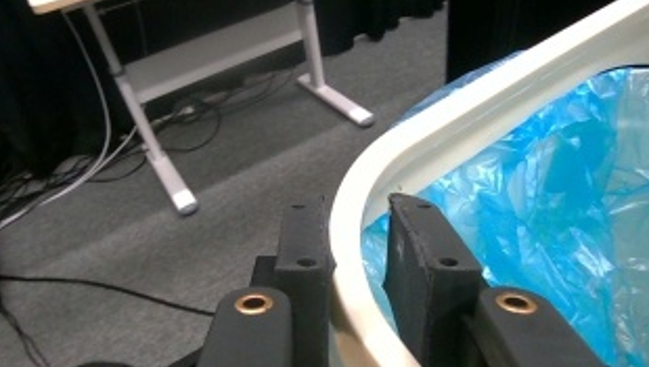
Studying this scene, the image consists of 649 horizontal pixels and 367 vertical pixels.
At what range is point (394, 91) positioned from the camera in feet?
6.354

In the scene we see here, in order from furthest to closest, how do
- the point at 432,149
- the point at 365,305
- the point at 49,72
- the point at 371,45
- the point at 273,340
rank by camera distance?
the point at 371,45 → the point at 49,72 → the point at 432,149 → the point at 365,305 → the point at 273,340

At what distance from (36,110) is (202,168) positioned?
25.30 inches

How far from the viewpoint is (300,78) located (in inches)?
81.15

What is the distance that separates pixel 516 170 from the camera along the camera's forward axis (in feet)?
0.534

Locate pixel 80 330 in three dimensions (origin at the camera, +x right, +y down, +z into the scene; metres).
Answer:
(-0.674, 0.405, 1.213)

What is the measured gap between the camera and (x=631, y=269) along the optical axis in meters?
0.195

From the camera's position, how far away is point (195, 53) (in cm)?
168.2

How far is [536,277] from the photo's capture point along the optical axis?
0.153 m

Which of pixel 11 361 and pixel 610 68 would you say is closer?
pixel 610 68

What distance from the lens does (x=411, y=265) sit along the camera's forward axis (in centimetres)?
8.2

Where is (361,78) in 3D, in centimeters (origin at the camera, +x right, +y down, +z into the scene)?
(16.1, -46.0, 204.2)

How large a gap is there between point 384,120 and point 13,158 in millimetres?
1439

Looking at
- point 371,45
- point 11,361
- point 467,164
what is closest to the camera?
point 467,164

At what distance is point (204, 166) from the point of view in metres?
1.705

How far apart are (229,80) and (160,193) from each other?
2.335 ft

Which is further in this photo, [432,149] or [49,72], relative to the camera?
[49,72]

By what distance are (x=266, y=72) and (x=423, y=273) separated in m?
2.176

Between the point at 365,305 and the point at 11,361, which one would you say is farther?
the point at 11,361

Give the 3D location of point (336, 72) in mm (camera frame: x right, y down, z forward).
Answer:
(52, -505, 2114)

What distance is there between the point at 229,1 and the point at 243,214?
2.889 feet

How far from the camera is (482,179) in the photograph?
0.152 meters

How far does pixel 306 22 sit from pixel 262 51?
0.679 ft
